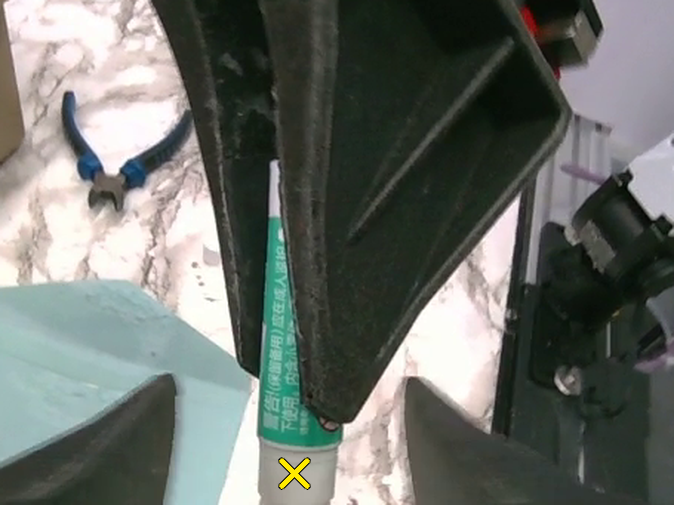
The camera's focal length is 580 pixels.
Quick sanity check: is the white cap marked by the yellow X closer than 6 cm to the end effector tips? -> Yes.
